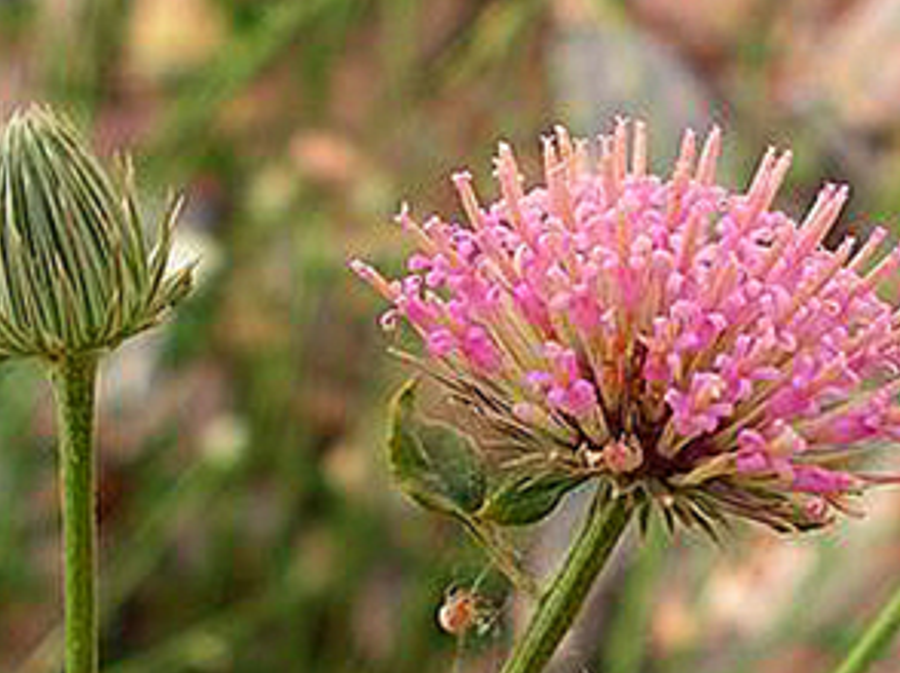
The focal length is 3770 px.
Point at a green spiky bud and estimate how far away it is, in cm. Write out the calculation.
Position in the image: (53, 249)
Opposite edges: (7, 123), (96, 350)
Span in pixels = sqrt((96 - 7)**2 + (350 - 123)**2) = 244 px
Physical span ~ 1.4 cm
Distance from the camera = focal length * physical span / span in pixels = 3770 * 1.4 / 244 = 21.6 cm
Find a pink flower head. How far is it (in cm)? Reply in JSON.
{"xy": [668, 331], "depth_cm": 20.7}
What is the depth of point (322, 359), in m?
0.516
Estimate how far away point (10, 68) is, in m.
0.519
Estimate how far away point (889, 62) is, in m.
0.565
